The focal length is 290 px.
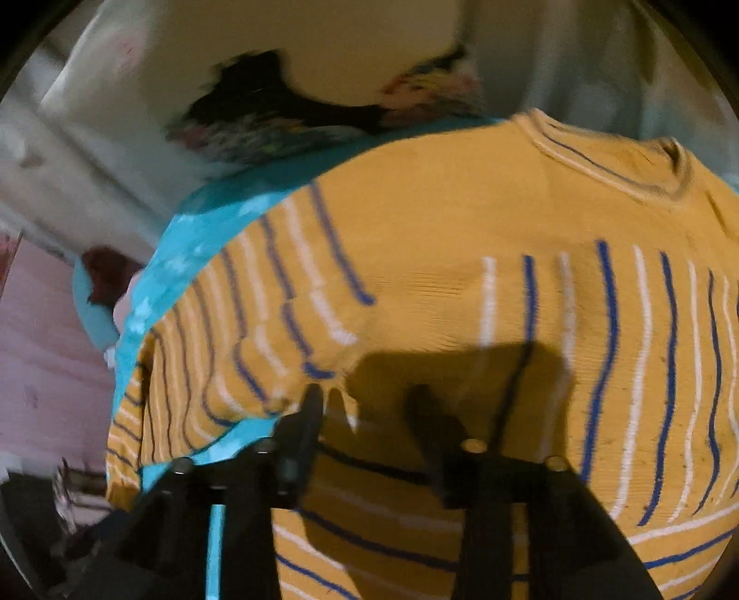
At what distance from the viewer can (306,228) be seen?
18.1cm

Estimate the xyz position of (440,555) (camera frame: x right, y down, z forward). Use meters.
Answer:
(0.035, 0.110, 0.093)

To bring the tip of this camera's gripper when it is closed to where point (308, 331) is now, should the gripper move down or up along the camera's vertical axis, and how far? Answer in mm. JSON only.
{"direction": "up", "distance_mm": 29}

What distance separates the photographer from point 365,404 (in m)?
0.13

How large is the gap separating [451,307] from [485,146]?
115 millimetres

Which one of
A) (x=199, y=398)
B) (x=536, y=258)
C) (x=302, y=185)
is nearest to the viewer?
(x=536, y=258)

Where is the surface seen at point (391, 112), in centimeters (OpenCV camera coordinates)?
(2.0, -15.2, 17.0)

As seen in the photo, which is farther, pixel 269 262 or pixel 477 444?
pixel 269 262

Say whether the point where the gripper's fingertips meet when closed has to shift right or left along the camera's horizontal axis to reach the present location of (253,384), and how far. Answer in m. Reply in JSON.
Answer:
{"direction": "left", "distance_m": 0.065}

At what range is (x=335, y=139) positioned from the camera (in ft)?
0.66

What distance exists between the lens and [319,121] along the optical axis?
0.17 meters

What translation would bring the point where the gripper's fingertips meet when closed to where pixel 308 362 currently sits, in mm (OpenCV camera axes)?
(-31, -13, 15)

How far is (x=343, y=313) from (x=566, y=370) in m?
0.11

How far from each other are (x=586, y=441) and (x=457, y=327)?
3.19 inches

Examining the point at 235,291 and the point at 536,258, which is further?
the point at 235,291

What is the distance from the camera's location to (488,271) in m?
0.13

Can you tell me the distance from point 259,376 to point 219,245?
0.545 feet

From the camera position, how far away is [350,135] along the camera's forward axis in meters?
0.20

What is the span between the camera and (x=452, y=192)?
0.15 metres

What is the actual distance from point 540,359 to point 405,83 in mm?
187

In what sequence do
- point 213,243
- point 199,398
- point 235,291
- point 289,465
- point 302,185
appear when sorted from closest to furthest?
1. point 289,465
2. point 199,398
3. point 235,291
4. point 302,185
5. point 213,243

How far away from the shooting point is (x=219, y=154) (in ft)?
0.69

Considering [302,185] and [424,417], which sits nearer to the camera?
[424,417]

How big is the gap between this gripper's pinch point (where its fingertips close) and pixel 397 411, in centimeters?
1.6

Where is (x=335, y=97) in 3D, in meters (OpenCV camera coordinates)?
(-0.020, -0.148, 0.148)

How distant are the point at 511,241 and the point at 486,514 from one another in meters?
0.12

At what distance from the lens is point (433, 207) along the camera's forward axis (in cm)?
15.2
